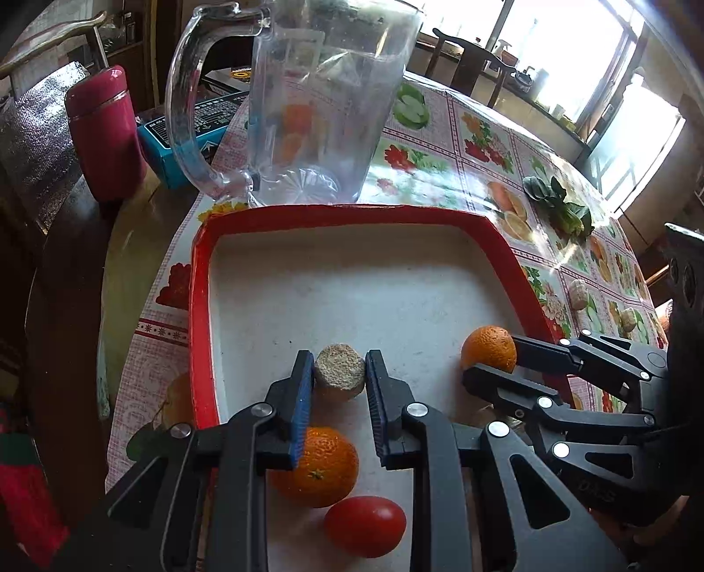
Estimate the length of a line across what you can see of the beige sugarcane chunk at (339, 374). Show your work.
Actual size ≈ 2.6 cm
Edge pixels: (339, 343), (339, 401)
Apparent size = 401 - 343 = 58 px
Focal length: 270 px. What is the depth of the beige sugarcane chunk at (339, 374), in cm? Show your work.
Depth = focal length · actual size / apparent size = 270 · 2.6 / 58 = 12.1 cm
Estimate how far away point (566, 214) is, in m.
0.270
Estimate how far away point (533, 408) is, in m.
0.087
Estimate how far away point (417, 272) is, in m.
0.176
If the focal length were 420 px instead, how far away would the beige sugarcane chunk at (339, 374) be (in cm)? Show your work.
Depth = focal length · actual size / apparent size = 420 · 2.6 / 58 = 18.8 cm
